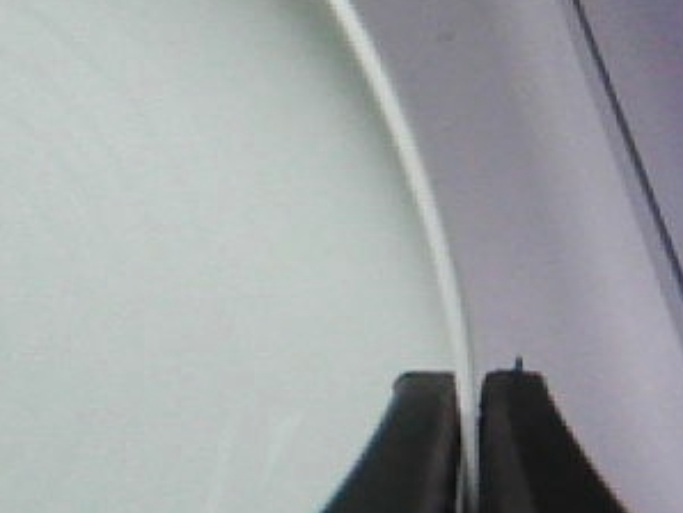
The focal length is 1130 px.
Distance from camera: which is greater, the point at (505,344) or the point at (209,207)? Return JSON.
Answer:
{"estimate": "point at (505,344)"}
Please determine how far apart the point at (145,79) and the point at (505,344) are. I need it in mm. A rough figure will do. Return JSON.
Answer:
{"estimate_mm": 1332}
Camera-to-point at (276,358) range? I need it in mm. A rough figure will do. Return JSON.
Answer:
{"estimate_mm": 152}
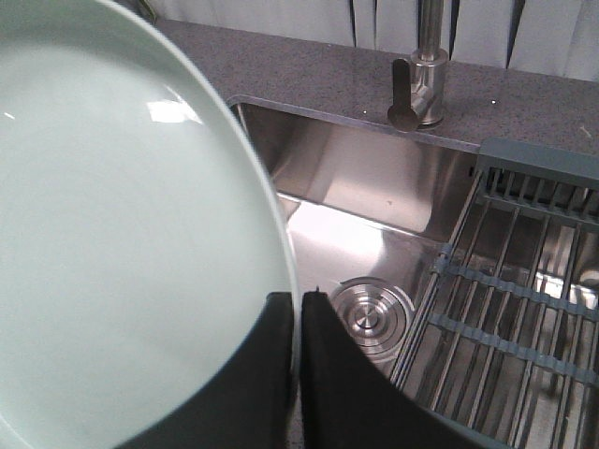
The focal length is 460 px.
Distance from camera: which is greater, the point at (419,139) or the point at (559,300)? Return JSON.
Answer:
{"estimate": "point at (419,139)"}
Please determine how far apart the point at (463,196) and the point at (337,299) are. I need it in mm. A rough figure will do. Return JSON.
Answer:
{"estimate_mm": 235}
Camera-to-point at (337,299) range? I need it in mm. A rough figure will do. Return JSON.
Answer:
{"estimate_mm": 692}
